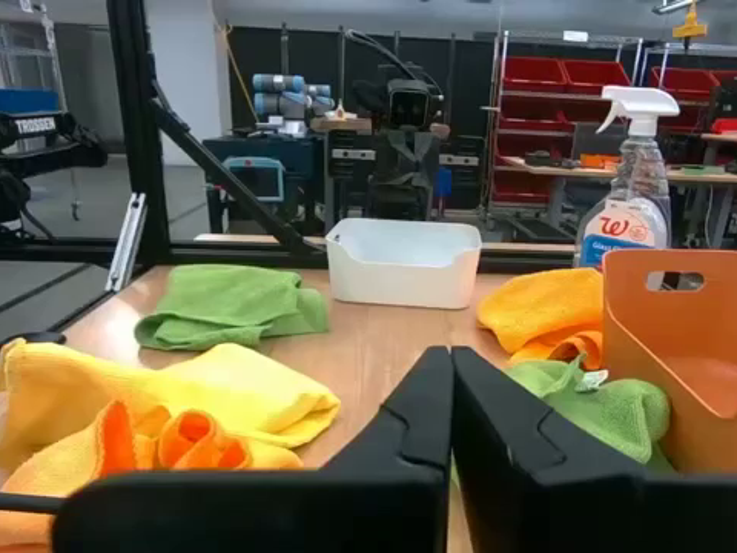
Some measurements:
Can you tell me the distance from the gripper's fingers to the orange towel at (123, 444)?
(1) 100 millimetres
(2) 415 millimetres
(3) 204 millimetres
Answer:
3
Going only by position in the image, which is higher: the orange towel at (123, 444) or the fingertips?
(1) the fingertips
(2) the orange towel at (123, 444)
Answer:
1
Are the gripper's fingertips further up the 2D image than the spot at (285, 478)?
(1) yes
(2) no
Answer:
1
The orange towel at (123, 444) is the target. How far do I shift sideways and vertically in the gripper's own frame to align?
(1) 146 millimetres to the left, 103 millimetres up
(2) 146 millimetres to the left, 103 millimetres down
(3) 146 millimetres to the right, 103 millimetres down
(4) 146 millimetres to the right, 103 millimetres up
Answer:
2
